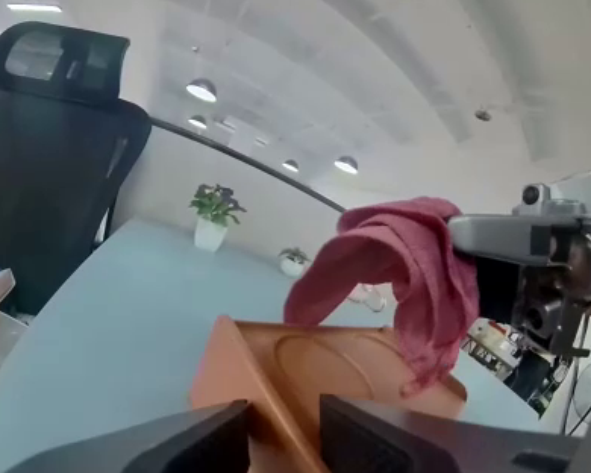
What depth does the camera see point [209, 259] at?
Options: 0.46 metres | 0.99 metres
0.46 metres
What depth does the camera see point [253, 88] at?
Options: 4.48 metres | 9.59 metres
4.48 metres
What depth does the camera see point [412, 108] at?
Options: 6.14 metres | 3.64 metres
3.64 metres
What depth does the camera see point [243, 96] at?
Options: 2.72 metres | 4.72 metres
4.72 metres
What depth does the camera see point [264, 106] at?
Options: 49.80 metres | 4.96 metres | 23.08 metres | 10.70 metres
4.96 metres
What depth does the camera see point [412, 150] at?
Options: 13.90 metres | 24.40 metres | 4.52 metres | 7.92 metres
4.52 metres
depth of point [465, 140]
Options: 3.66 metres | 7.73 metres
3.66 metres
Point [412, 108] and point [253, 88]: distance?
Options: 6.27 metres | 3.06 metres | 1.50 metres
3.06 metres
